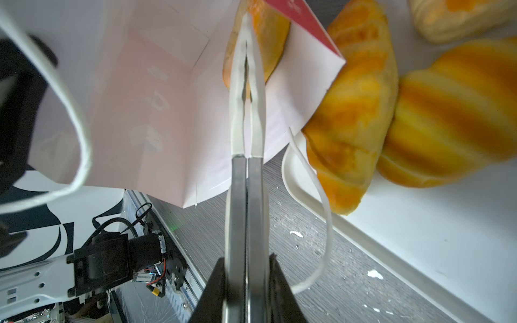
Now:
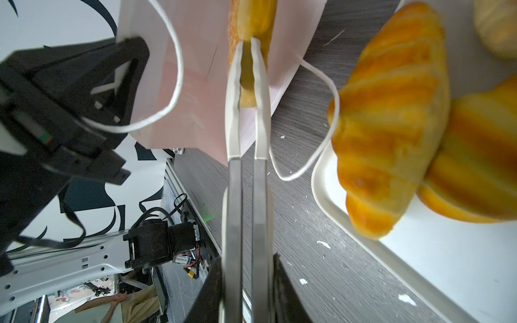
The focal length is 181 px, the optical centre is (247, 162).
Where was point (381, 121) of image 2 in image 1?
[343, 93]
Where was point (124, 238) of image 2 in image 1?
[68, 260]
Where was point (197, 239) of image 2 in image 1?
[163, 251]
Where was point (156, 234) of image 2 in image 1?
[111, 253]
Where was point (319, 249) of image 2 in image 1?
[292, 240]
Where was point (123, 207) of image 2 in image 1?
[71, 225]
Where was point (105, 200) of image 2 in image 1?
[48, 218]
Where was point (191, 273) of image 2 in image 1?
[156, 291]
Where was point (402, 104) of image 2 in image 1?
[360, 75]
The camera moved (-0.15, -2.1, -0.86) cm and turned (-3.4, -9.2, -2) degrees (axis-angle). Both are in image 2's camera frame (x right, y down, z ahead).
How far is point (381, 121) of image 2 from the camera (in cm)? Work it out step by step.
Match in image 1: (343, 93)
Lens distortion: small
Corrected for the turn = (343, 93) rotated by (3.4, 9.2, 2) degrees = (390, 76)
Shift in y = 76 - 121 = -45 px
Pixels from centre = 76 - 162 = -86 px
Depth = (focal length * move down - pixels from centre * move ahead) / shift = (181 * (-2.1) - (-86) * (-0.86)) / (-45) = (-380.1 - 73.96) / (-45) = -454.06 / (-45) = 10.1 cm
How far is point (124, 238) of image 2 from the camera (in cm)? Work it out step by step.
Match in image 1: (68, 260)
Lens distortion: small, but non-square pixels can throw off triangulation
Depth by eye ≈ 35.2 cm
